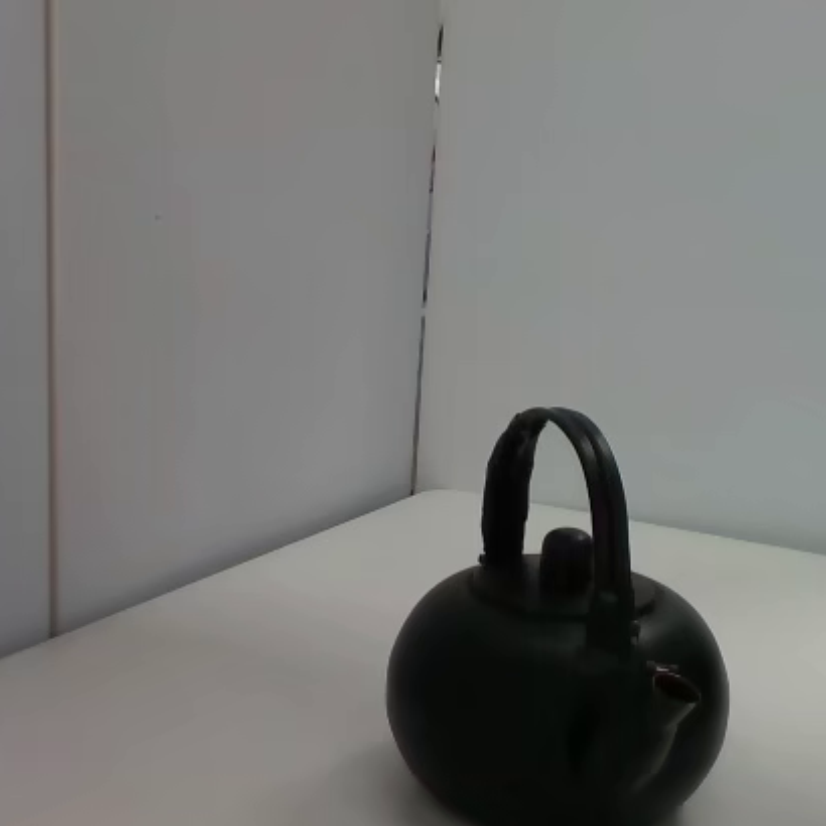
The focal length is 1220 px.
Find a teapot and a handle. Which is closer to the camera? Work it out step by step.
Teapot: pixel (559, 683), depth ≈ 42.5 cm
Handle: pixel (506, 504), depth ≈ 48.1 cm
Depths: 42.5 < 48.1
Answer: teapot
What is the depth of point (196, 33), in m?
0.664
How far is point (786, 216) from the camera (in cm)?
86.5
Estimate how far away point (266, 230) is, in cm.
75.6
